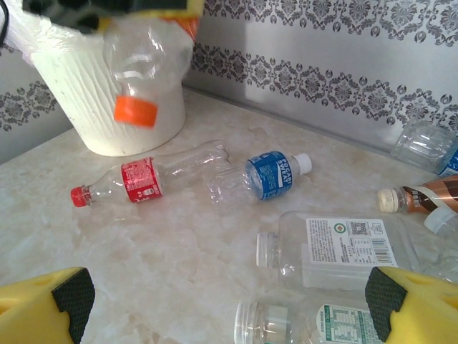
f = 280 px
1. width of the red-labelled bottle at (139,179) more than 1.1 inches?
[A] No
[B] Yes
B
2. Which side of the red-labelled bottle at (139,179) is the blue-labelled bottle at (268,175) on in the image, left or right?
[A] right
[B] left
A
